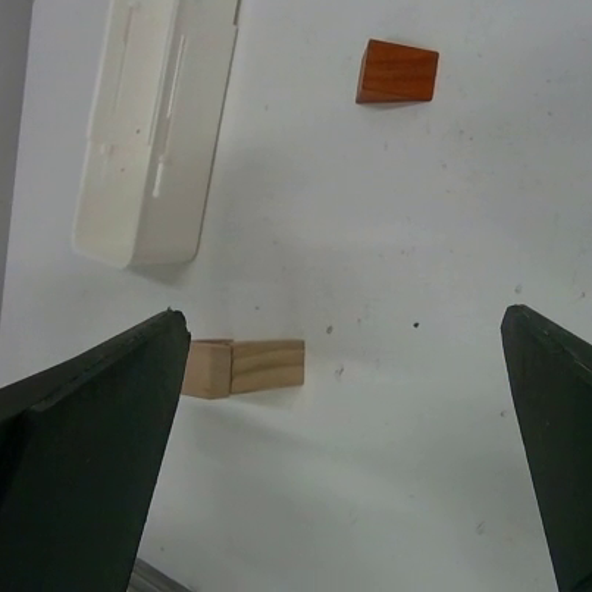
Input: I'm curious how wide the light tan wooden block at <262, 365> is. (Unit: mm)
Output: 29
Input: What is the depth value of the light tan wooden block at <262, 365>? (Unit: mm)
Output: 352
